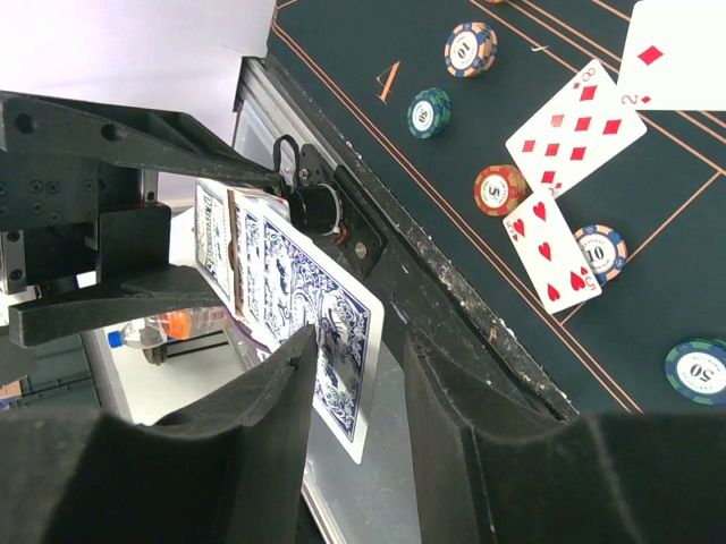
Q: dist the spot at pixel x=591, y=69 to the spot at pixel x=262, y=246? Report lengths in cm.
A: 26.6
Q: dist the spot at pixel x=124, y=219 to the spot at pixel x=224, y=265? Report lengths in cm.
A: 6.6
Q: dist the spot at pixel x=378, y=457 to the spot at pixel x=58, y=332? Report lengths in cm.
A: 48.1
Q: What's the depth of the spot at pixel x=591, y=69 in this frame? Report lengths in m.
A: 0.303
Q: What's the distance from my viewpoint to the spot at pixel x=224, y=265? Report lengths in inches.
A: 8.8
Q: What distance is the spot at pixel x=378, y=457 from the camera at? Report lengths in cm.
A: 61.1
